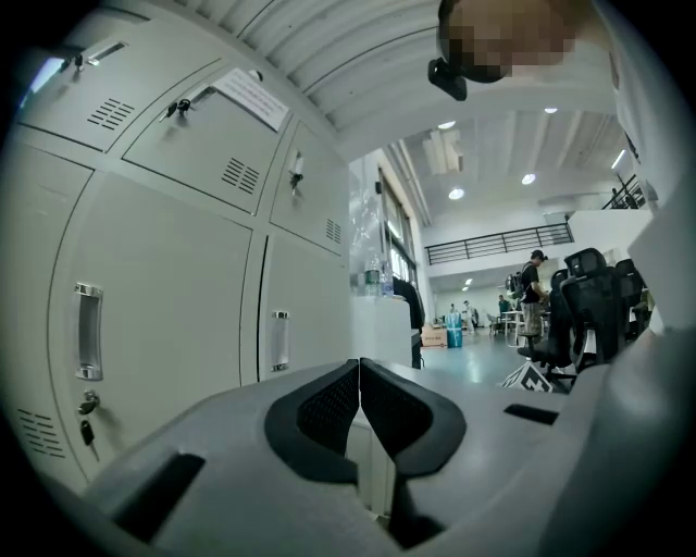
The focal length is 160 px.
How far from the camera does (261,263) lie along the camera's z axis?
28.0 centimetres

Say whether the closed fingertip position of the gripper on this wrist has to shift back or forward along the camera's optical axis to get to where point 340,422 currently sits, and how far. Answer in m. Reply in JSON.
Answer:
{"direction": "back", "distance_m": 0.034}

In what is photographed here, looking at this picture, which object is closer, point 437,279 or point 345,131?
point 345,131

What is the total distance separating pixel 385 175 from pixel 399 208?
1.26 m

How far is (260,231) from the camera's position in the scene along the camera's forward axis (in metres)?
0.28

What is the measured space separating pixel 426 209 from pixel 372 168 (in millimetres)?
3626

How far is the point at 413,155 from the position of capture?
11.620 feet

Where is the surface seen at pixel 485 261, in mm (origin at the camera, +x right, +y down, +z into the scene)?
(4282, -579, 4426)

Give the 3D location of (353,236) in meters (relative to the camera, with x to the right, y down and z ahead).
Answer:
(0.008, -0.181, 0.676)

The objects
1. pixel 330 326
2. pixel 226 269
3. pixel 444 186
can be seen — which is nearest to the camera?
pixel 226 269

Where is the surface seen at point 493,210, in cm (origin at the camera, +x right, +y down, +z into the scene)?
(485.9, -238.8, 439.7)

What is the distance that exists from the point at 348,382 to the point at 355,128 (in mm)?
1779

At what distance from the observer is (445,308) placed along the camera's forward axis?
4.97 m

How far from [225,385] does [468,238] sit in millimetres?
6262

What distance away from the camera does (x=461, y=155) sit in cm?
302.6

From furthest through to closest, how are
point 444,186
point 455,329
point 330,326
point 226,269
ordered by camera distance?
1. point 444,186
2. point 455,329
3. point 330,326
4. point 226,269

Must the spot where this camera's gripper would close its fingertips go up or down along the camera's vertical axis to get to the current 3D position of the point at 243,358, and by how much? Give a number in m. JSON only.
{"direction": "down", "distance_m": 0.074}

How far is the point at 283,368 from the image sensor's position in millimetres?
274

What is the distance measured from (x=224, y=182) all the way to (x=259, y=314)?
0.25 metres

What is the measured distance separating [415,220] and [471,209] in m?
2.07

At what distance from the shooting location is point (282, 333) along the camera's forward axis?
289 millimetres

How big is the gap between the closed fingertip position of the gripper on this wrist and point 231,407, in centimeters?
8.4

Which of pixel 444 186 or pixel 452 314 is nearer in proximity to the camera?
pixel 452 314

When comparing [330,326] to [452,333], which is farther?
[452,333]

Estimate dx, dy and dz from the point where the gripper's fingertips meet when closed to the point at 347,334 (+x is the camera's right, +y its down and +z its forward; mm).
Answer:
(-22, 108, 358)

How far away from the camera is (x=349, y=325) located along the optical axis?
48.3cm

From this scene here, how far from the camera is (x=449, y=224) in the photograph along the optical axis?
507.9 centimetres
